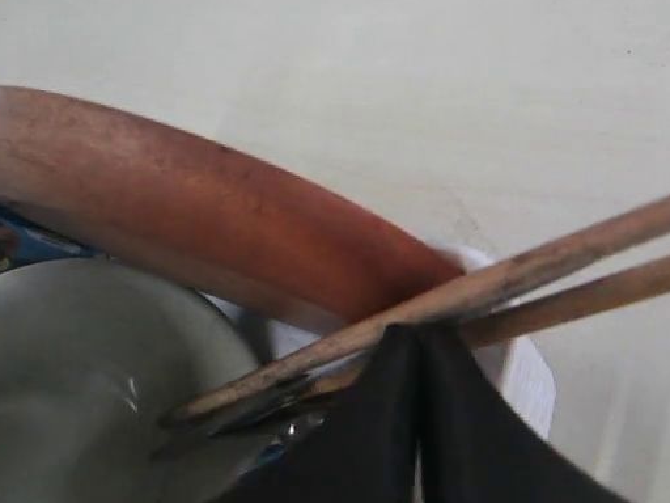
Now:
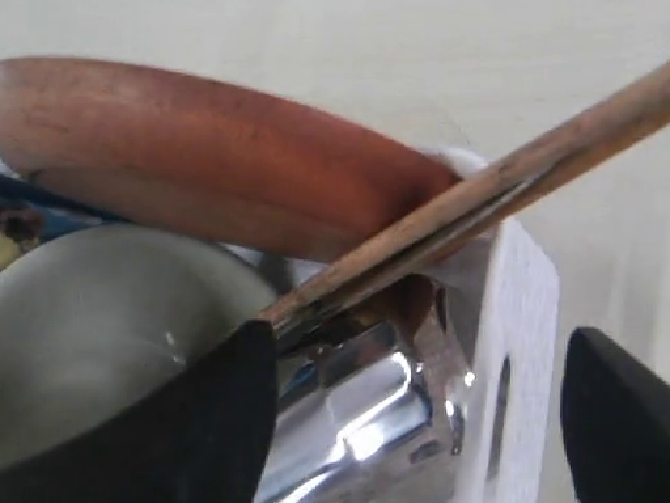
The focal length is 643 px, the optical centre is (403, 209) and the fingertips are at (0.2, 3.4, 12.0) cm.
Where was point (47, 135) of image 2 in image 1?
[32, 171]
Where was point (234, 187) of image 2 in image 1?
[227, 259]
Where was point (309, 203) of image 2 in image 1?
[304, 285]
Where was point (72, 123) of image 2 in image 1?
[60, 164]
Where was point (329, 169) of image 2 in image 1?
[328, 252]
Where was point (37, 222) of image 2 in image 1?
[10, 242]
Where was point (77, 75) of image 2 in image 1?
[74, 115]
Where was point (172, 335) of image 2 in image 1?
[134, 383]
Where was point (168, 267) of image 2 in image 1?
[142, 313]
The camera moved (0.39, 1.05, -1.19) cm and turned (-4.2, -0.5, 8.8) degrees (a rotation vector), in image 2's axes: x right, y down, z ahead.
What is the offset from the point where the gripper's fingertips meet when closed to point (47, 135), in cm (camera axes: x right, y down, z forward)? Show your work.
Match in image 1: (32, 171)
Lens distortion: small
Without the rotation = (32, 171) rotated by (4.2, 0.5, -8.8) degrees = (33, 181)
Parallax in y = 181 − 135 = 46 px
Pixels from centre = 181 − 209 = -28 px
Depth = (focal length × move down − pixels from centre × move ahead) ÷ parallax = (643 × 1.05 − (-28) × (-1.19)) ÷ 46 = (675.15 − 33.32) ÷ 46 = 641.83 ÷ 46 = 14.0 cm
Right of the camera ≈ -7.6 cm
Down from the camera ≈ -1.6 cm
Offset = (right, down, depth) − fingertips = (-7.6, -1.6, 14.0) − (0.2, 3.4, 12.0) = (-7.8, -5.0, 2.0) cm
Would the fingertips close on that exact spot? no
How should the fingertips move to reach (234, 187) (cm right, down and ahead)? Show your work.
Match in image 1: (227, 259)
Lens distortion: small
Without the rotation = (227, 259) rotated by (4.2, 0.5, -8.8) degrees = (240, 238)
Parallax in y = 238 − 187 = 51 px
Pixels from centre = 238 − 209 = 29 px
Depth = (focal length × move down − pixels from centre × move ahead) ÷ parallax = (643 × 1.05 − 29 × (-1.19)) ÷ 51 = (675.15 − (-34.51)) ÷ 51 = 709.66 ÷ 51 = 13.9 cm
Right of the camera = (x − centre x) × depth ÷ focal length = (234 − 403) × 13.9 ÷ 643 = -3.7 cm
Down from the camera = (y − centre y) × depth ÷ focal length = (187 − 209) × 13.9 ÷ 643 = -0.5 cm
Offset = (right, down, depth) − fingertips = (-3.7, -0.5, 13.9) − (0.2, 3.4, 12.0) = (-3.9, -3.9, 1.9) cm
Would the fingertips close on that exact spot? no
